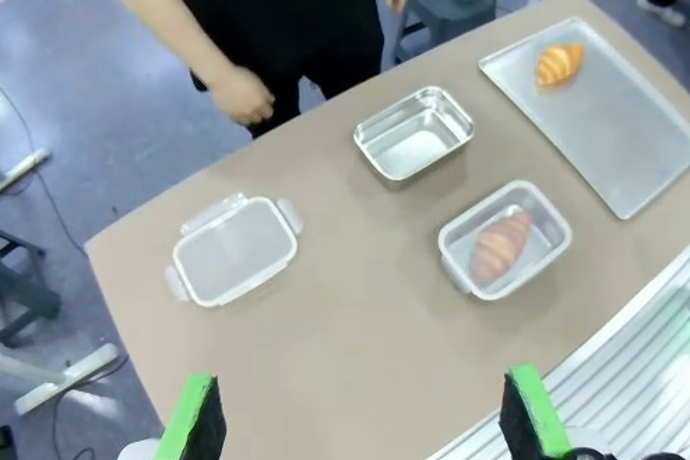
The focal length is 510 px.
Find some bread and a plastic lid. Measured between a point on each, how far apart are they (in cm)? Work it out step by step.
Bread: at (500, 242), depth ≈ 77.0 cm
Plastic lid: at (238, 245), depth ≈ 79.3 cm
Gap across the image ≈ 41.3 cm
Depth gap = 79.3 - 77.0 = 2.3 cm
Distance = √(gap across the image² + depth gap²) = √(41.3² + 2.3²) = 41.4 cm
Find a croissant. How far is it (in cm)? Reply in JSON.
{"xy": [560, 60], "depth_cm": 88.6}
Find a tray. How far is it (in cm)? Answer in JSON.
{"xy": [622, 136], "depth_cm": 87.1}
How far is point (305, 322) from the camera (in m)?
0.750
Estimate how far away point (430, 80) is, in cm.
92.3
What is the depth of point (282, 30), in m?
0.822
